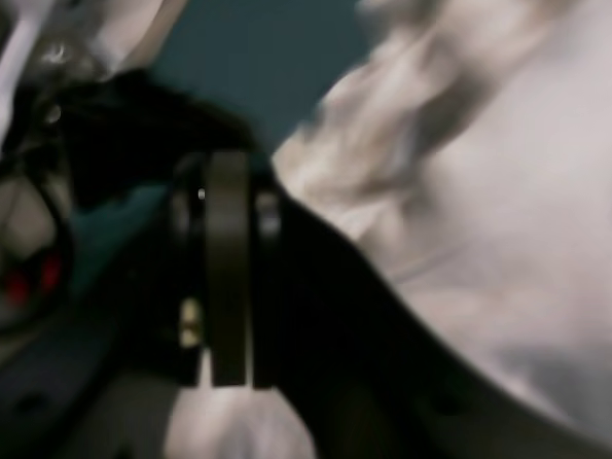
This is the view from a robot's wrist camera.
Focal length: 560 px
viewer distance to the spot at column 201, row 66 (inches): 17.5
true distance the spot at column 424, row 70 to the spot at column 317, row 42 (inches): 3.8
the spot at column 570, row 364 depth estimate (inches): 7.8
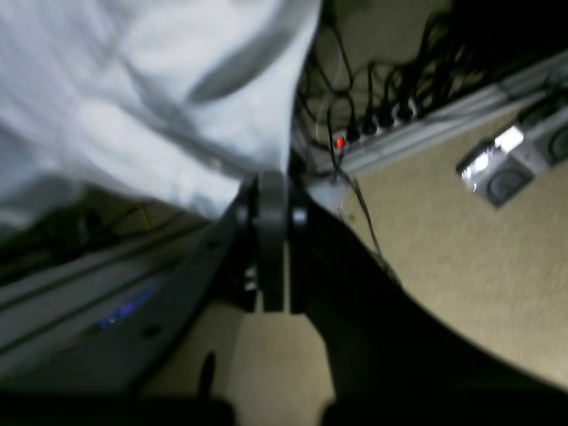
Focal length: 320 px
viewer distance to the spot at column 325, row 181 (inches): 31.9
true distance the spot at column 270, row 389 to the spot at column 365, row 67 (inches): 41.3
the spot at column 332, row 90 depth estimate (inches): 30.3
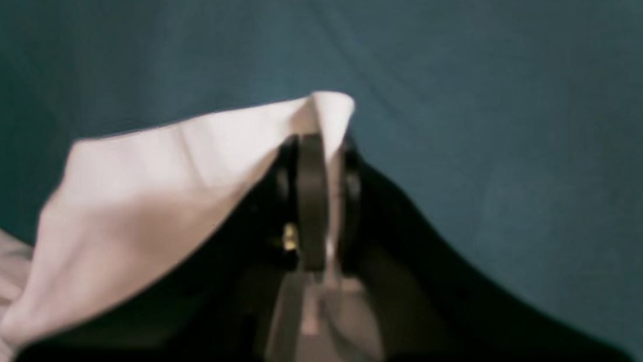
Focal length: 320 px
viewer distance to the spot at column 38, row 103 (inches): 6.2
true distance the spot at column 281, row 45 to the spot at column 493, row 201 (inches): 3.3
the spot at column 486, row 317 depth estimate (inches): 2.0
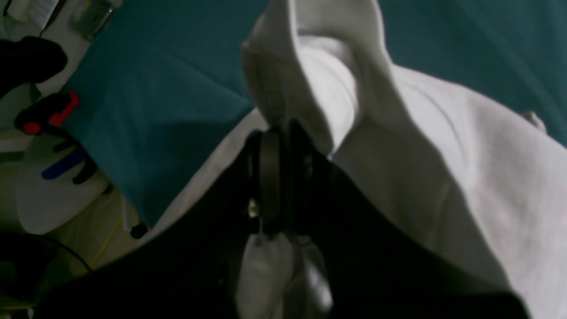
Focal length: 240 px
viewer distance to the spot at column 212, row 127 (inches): 9.5
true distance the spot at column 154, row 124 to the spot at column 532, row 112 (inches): 12.8
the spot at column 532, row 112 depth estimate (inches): 5.9
